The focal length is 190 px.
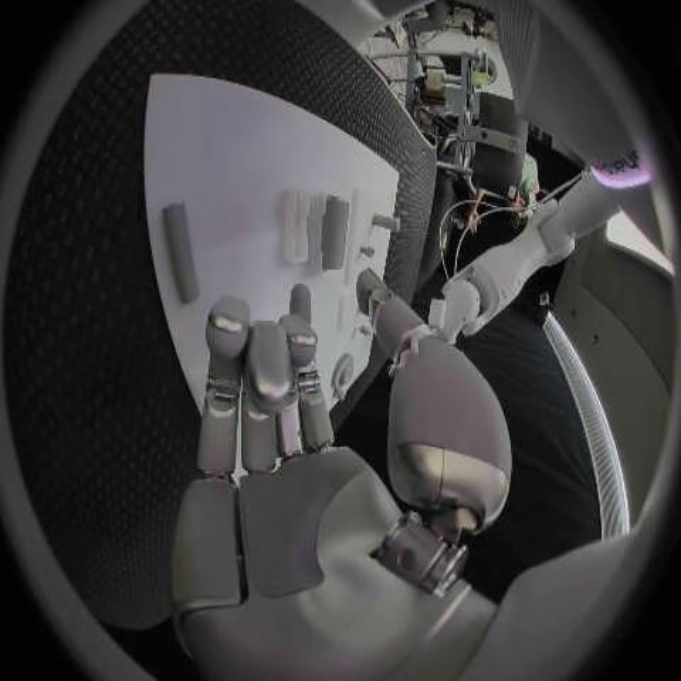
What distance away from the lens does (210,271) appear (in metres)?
0.12

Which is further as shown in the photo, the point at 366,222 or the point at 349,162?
the point at 366,222

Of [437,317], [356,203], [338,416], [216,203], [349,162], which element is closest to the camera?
[216,203]

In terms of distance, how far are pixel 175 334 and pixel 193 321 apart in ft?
0.06

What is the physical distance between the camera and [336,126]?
6.45 inches

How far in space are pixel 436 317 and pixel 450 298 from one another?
48mm

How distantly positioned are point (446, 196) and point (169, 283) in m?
1.59

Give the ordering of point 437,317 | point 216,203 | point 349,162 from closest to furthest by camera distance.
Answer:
point 216,203 < point 349,162 < point 437,317

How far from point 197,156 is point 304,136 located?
0.331ft

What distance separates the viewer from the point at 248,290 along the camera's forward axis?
15.6 centimetres

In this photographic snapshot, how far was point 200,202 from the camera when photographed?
99mm

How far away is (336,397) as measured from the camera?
39.6 centimetres

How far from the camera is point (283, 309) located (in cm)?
19.6

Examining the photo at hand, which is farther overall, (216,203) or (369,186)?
(369,186)

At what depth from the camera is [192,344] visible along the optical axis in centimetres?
12.7

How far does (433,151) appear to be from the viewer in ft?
1.48

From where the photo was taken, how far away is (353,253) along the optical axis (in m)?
0.27

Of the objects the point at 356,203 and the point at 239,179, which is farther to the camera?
the point at 356,203

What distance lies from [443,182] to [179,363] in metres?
1.54

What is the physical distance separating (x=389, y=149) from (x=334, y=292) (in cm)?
23.3

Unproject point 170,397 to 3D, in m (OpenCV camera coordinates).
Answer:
(-0.137, 0.040, 0.121)

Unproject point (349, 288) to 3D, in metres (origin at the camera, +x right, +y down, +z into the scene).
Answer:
(0.023, -0.064, 0.298)

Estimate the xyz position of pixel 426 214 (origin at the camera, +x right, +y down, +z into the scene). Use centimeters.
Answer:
(32.1, -35.0, 57.6)
